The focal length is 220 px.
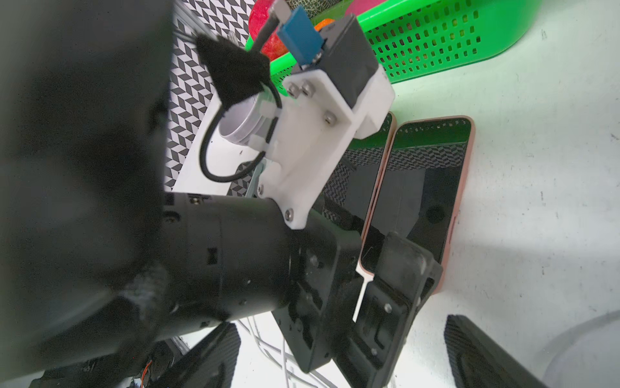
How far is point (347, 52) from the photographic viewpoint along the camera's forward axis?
0.309 ft

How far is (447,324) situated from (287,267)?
6.7 centimetres

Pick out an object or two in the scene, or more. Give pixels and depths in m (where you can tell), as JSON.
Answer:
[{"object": "white charging cable", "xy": [289, 358]}, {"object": "pink-cased black phone", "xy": [423, 188], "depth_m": 0.186}]

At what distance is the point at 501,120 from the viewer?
17.6 cm

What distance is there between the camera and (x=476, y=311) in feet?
0.487

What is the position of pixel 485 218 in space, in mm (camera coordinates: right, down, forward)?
(126, 13, 162)

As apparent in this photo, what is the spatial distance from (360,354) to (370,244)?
11.0 centimetres

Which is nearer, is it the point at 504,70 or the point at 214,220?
the point at 214,220

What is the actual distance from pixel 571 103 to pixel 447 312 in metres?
0.166

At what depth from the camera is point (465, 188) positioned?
175mm

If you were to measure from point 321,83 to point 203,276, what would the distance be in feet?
0.279

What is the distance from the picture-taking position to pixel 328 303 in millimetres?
89

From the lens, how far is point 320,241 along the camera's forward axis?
0.305ft

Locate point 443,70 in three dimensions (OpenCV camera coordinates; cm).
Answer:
(12.9, -12.4, 22.3)

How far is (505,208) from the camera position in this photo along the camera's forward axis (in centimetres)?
15.7

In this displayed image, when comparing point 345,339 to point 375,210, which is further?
point 375,210

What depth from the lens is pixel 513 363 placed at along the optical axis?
2.36 inches

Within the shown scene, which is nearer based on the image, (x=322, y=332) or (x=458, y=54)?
(x=322, y=332)
